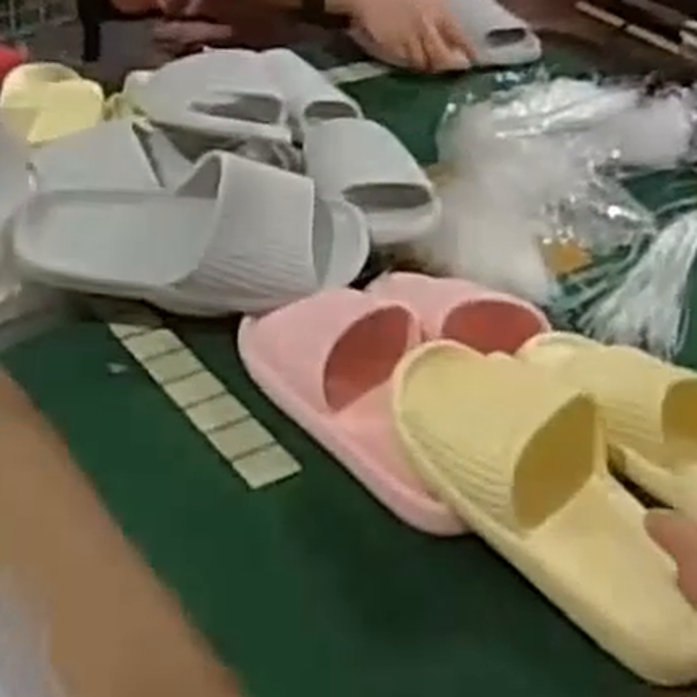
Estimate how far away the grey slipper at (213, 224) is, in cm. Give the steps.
Opposite edges: (13, 235), (367, 235)
True size parallel to the image plane ≈ 26.6 cm
Size in the image = 367 − 13 = 354 px
Focal length ≈ 1110 px
Depth = focal length × true size ÷ size in the image = 1110 × 26.6 ÷ 354 = 83.4 cm
